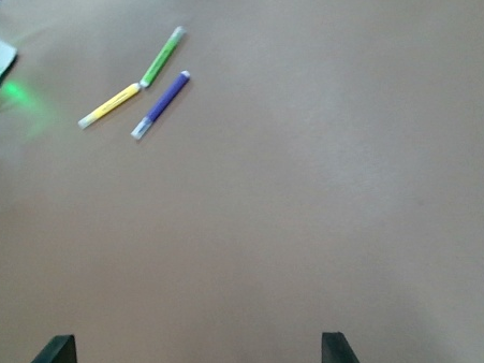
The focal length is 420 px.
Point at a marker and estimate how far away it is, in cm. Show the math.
Location: (185, 76)
Edges: (134, 137), (188, 72)
Span in the image = sqrt((188 - 134)**2 + (137 - 72)**2) = 85 px
True span ~ 13.4 cm
Distance from the camera = focal length * true span / span in the image = 420 * 13.4 / 85 = 66.2 cm
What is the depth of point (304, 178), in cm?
45.3
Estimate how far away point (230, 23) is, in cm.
69.1
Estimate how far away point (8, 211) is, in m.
0.739
